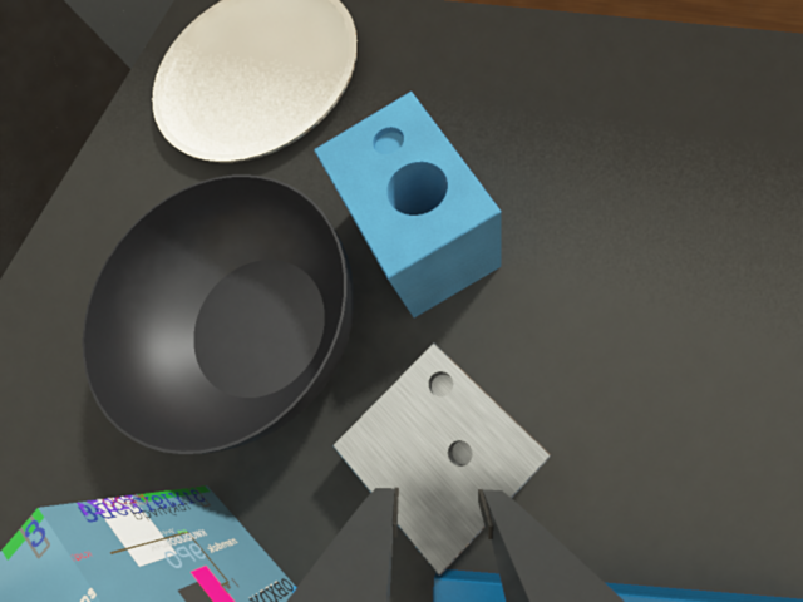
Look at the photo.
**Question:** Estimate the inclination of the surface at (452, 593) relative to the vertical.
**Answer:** Approximately 90 deg

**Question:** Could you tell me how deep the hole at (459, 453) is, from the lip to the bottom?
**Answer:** Approximately 18 mm

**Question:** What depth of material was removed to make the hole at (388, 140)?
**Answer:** Approximately 3 mm

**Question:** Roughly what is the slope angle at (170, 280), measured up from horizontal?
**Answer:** Approximately 50 deg

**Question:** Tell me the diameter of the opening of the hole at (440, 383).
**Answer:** Approximately 10 mm

